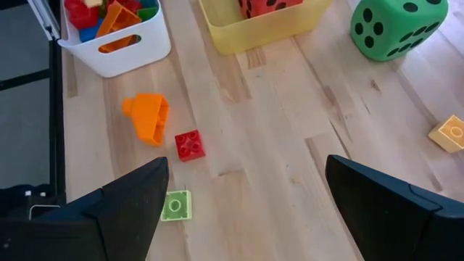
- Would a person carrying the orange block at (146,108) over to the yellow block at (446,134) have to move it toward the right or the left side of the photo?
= right
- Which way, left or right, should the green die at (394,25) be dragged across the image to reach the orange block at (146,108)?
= left
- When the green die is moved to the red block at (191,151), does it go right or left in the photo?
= left
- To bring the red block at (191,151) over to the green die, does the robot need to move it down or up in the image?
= up
